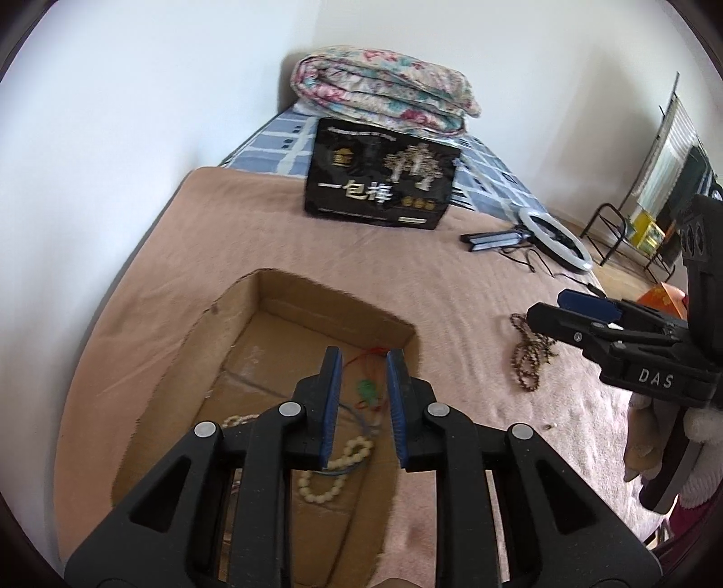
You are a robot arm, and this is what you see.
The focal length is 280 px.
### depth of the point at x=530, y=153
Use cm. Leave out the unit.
143.1

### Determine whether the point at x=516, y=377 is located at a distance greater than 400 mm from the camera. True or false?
False.

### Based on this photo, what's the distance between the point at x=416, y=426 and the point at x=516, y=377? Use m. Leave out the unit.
0.293

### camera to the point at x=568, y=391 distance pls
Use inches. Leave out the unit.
11.5

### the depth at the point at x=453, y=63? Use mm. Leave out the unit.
1078

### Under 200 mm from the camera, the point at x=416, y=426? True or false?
True.

